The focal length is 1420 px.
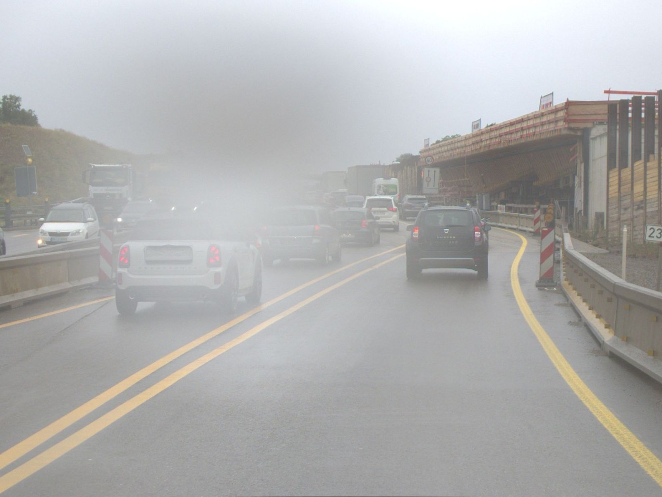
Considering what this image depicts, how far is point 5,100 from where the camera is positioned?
20.0m

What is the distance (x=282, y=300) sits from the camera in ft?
80.5

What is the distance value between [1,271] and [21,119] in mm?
2151

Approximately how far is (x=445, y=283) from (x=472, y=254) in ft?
2.70

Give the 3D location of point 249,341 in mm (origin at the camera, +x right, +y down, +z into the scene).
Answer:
(-984, 1111, 17173)

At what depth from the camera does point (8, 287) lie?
2019 centimetres

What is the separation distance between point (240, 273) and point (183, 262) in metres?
0.85

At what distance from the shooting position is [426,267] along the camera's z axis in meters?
30.3

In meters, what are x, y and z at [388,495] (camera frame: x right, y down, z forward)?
(0.32, 1.36, 7.88)

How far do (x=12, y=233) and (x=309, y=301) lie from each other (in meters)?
5.56

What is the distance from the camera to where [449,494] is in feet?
26.0

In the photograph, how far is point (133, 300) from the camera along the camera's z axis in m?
20.6

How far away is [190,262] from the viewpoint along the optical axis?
20675 millimetres

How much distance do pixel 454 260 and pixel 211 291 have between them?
34.3 ft

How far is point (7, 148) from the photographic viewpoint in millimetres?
20076

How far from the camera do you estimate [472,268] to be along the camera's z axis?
31036mm

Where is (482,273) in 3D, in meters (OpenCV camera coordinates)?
(3.11, 0.52, 29.08)
